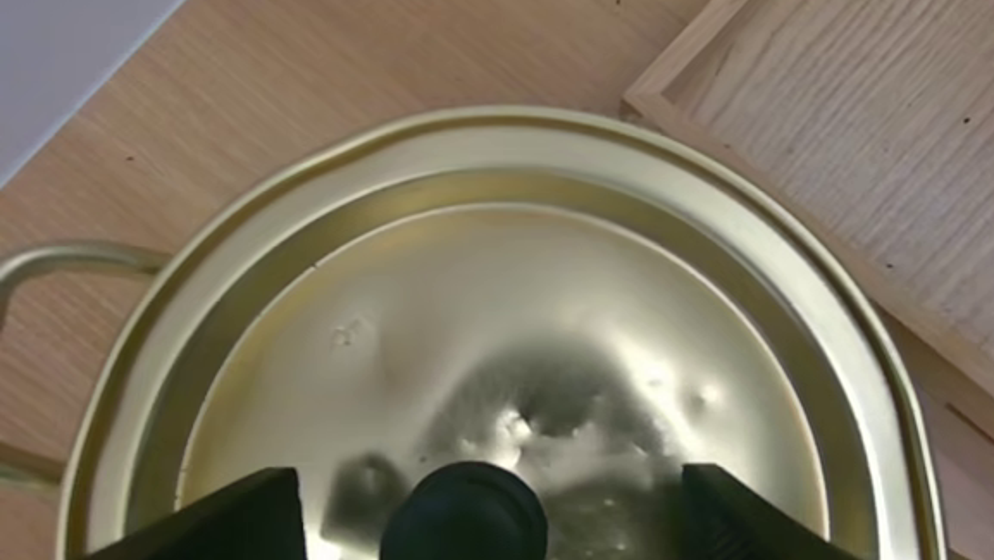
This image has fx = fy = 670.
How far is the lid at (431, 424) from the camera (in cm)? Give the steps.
Real size ≈ 16.4 cm
Edge pixels: (82, 427), (920, 422)
Apparent size = √((920 - 82)² + (427 - 422)²) = 838 px
Depth = focal length × real size / apparent size = 670 × 16.4 / 838 = 13.1 cm
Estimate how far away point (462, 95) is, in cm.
21.8
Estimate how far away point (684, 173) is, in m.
0.135
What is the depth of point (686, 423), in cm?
12.9
